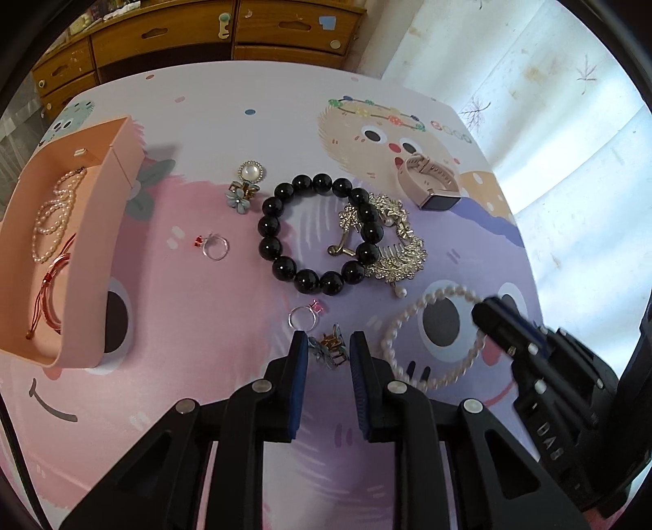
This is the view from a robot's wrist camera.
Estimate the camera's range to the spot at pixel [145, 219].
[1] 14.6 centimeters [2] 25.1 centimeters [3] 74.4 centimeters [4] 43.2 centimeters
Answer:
1
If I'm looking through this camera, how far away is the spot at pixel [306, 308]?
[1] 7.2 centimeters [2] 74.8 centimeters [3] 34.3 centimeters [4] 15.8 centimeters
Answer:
4
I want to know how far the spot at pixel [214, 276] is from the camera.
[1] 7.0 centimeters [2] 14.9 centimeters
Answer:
2
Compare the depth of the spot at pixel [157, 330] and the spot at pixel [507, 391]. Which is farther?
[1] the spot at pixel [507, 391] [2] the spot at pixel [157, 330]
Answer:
1
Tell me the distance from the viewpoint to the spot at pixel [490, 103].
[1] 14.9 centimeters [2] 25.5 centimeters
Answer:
2
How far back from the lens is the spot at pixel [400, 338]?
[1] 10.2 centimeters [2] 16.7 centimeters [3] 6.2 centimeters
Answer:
2
